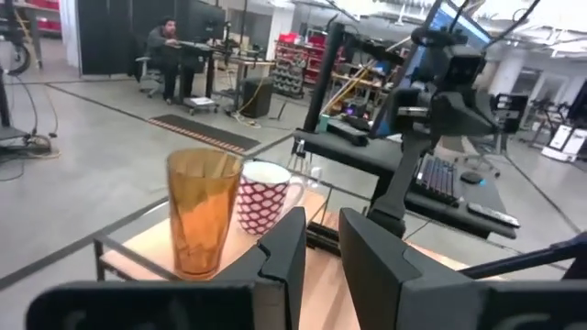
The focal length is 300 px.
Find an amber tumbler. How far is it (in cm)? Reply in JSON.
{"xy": [200, 213], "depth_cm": 34.0}
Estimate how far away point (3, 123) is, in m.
2.654
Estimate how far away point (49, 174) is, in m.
2.332
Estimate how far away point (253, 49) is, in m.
5.253
